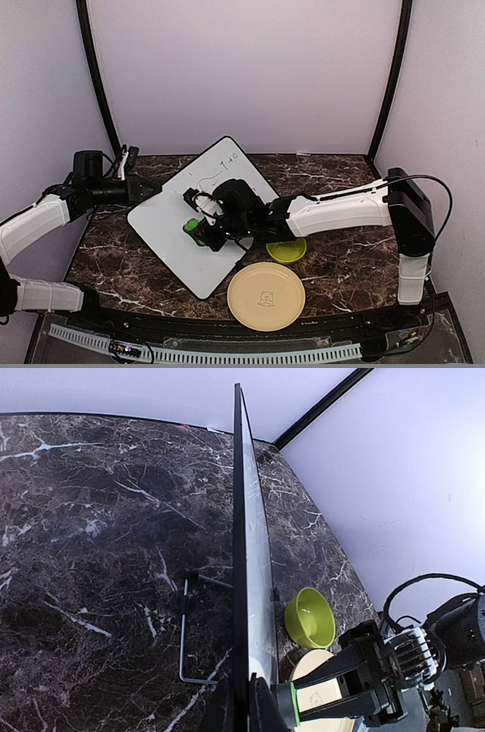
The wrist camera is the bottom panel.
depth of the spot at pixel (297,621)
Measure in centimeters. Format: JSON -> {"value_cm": 40.0}
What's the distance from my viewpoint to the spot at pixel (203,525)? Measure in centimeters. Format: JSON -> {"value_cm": 43.9}
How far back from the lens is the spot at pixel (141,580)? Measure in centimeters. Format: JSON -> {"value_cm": 31.8}
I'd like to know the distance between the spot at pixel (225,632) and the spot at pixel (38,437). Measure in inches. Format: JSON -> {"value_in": 16.5}
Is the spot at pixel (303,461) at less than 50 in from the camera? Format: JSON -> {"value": true}
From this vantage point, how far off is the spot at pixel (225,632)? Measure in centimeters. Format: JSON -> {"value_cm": 36.0}
